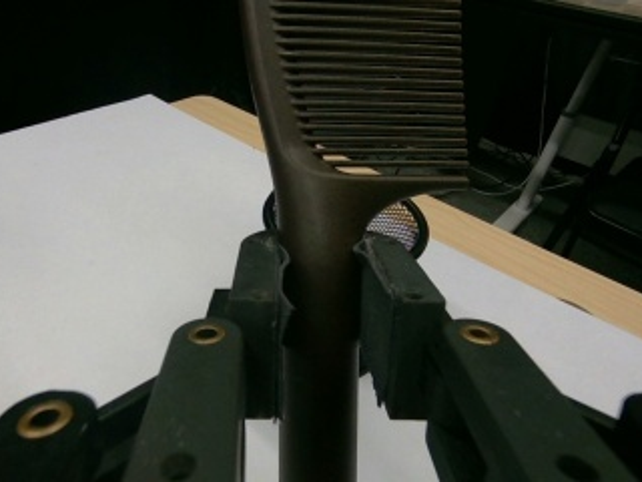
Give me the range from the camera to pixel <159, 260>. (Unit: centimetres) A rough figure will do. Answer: 33 cm.
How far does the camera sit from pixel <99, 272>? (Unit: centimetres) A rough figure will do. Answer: 31 cm.
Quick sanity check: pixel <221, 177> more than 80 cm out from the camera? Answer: No.
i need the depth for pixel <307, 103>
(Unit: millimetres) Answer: 93 mm.
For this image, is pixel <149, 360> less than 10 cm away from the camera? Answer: No.
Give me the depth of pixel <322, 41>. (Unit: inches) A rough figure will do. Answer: 4 in.
